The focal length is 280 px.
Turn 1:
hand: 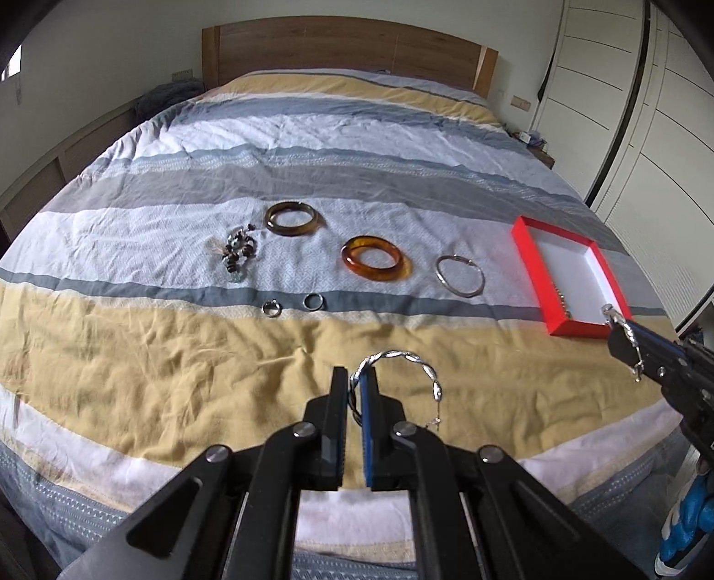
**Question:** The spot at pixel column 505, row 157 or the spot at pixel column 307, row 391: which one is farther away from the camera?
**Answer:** spot at pixel column 505, row 157

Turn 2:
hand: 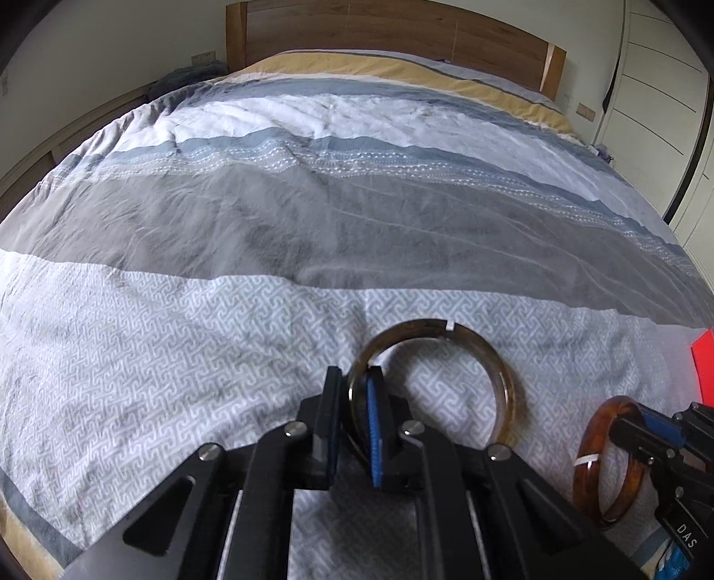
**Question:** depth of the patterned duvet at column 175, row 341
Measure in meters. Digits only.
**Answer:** 0.115

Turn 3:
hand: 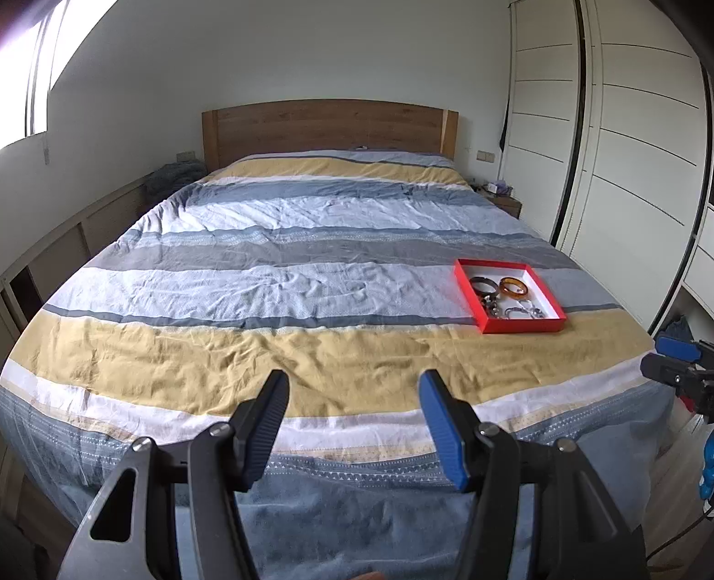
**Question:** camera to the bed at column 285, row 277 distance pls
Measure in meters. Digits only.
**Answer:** 0.579

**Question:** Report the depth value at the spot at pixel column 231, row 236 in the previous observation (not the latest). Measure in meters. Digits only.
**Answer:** 0.171

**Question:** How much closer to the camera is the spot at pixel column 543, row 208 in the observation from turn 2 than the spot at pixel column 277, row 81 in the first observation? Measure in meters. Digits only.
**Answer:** 0.803

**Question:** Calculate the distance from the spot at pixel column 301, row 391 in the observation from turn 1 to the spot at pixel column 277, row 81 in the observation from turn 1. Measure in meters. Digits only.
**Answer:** 1.430

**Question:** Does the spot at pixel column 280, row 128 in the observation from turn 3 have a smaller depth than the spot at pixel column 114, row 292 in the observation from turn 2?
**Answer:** no

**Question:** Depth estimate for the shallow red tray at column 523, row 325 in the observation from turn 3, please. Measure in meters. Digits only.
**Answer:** 0.459

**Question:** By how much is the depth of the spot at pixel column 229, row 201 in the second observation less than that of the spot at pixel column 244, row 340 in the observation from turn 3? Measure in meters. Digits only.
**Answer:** 0.219

